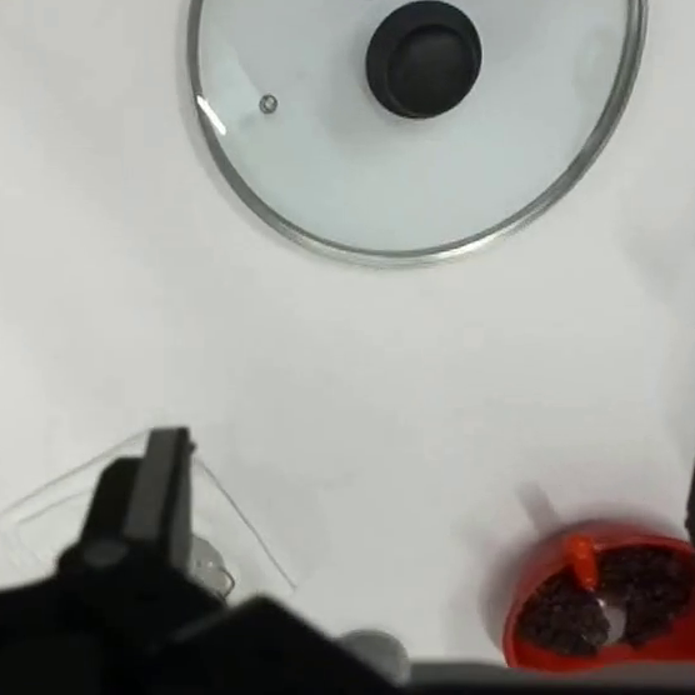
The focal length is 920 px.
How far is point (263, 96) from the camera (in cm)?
51.6
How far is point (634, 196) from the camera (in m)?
0.55
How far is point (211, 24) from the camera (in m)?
0.50
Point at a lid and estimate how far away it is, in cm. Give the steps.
Position in the image: (420, 83)
Endpoints: (194, 85), (630, 85)
Size in pixels = 630 - 194 = 436 px
Real size ≈ 24.0 cm
Distance from the camera = focal length × real size / size in pixels = 920 × 24.0 / 436 = 50.6 cm
